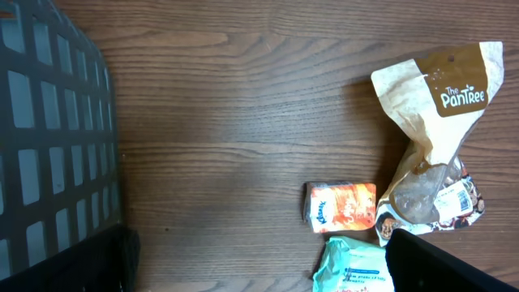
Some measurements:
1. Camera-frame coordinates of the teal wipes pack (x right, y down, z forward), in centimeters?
(10.3, 14.1, 29.4)
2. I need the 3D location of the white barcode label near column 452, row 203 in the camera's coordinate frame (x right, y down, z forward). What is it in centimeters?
(22.4, 6.6, 30.3)
